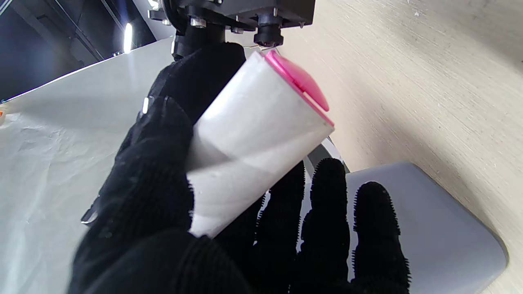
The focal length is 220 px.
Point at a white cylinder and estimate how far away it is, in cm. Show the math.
Pixel: (260, 128)
Endpoints: (202, 116), (271, 185)
Apparent size = sqrt((271 - 202)^2 + (185 - 116)^2) = 98 px
Physical size: about 4.6 cm
Distance from the camera = focal length * physical size / apparent size = 220 * 4.6 / 98 = 10.3 cm
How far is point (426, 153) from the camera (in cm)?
25.9
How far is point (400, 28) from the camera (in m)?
0.237
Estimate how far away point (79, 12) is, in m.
3.829
